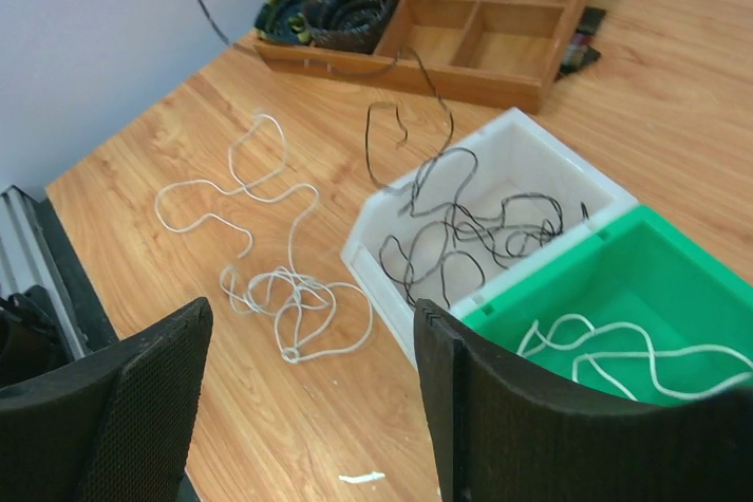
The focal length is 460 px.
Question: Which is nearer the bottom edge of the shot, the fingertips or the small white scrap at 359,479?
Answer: The small white scrap at 359,479.

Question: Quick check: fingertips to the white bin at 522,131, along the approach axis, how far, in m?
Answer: 0.218 metres.

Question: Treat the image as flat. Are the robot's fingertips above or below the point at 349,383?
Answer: Above.

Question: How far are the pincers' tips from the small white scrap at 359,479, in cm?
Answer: 23.5 centimetres.

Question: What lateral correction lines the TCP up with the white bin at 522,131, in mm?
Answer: Right by 154 millimetres.

